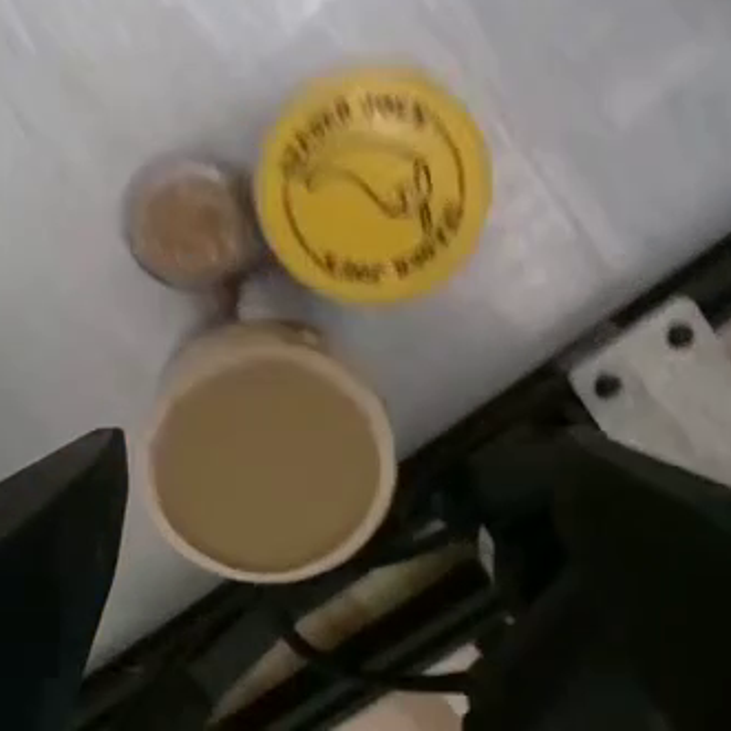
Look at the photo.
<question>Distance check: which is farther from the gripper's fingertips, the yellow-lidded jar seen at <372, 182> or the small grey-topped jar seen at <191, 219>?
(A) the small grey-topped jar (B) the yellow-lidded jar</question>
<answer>A</answer>
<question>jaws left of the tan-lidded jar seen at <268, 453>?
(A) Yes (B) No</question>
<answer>B</answer>
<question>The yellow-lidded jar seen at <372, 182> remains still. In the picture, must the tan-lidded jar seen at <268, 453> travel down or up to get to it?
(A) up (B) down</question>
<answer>A</answer>
